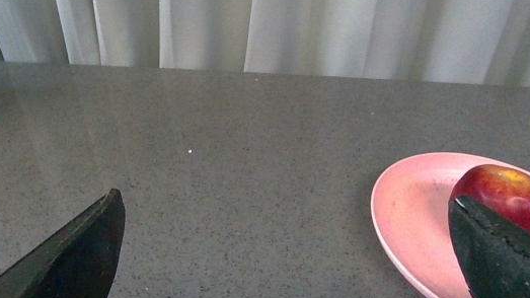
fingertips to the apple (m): 0.341
